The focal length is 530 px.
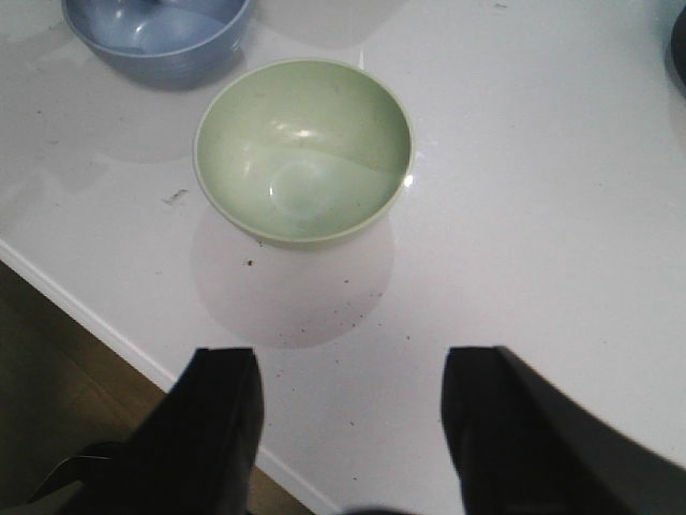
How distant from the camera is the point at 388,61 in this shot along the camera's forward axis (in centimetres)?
42.8

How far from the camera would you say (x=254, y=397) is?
0.349 ft

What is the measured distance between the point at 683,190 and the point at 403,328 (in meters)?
0.228

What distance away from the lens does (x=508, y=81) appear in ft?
1.379

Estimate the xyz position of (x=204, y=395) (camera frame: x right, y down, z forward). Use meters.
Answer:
(-0.024, 0.027, 0.095)

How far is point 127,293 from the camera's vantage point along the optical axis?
341mm

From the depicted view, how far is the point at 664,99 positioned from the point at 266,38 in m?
0.318

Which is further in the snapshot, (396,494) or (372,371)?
(372,371)

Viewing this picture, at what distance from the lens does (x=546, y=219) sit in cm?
36.6

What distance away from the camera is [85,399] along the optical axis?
41.07 inches

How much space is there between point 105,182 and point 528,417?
1.168 ft

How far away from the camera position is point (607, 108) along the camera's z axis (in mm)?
409

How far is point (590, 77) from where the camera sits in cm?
42.2

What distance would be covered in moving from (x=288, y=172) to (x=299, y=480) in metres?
0.193

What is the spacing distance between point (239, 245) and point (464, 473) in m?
0.277

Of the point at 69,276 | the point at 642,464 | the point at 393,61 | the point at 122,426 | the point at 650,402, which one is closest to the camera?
the point at 642,464

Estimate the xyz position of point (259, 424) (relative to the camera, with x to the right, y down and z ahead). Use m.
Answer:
(-0.017, 0.038, 0.111)

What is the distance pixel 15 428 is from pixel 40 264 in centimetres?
86.1

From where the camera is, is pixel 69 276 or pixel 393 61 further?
pixel 393 61

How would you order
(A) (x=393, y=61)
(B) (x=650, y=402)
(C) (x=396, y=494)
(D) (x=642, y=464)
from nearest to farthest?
(D) (x=642, y=464)
(C) (x=396, y=494)
(B) (x=650, y=402)
(A) (x=393, y=61)

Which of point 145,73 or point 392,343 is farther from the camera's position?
point 145,73

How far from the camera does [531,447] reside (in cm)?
8.4

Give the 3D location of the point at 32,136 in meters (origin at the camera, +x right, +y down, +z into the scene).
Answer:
(-0.226, -0.080, 0.393)
